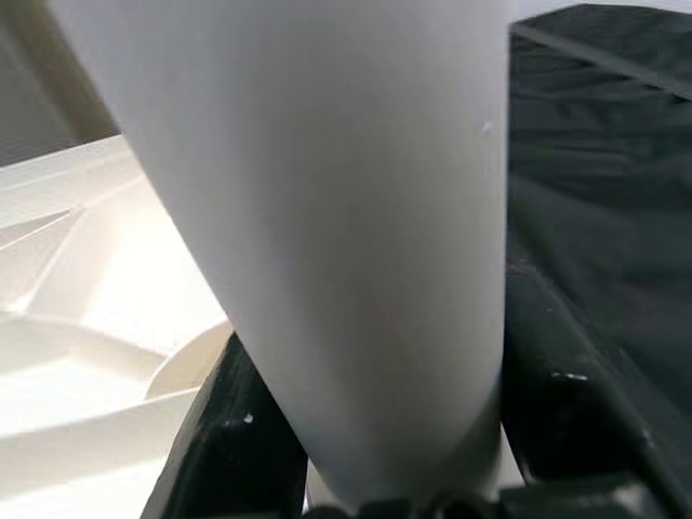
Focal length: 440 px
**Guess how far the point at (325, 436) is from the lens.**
6.0 cm.

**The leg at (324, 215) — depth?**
5.4 cm.

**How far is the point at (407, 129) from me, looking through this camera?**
5.0 cm.

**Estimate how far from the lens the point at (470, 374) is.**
5.6 cm.

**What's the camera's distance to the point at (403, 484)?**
6.4 cm.

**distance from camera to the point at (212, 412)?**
5.9 cm.

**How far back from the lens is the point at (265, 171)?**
5.1 cm.

